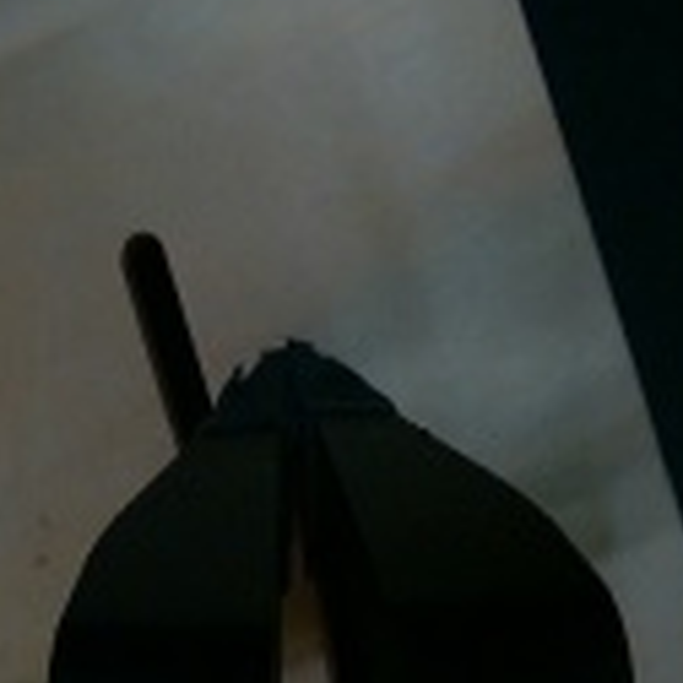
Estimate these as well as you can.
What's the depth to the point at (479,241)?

6.4 inches

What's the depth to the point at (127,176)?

6.3 inches

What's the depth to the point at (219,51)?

6.3 inches

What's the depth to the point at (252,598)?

3.1 inches

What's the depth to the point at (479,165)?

6.4 inches

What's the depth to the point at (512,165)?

6.4 inches

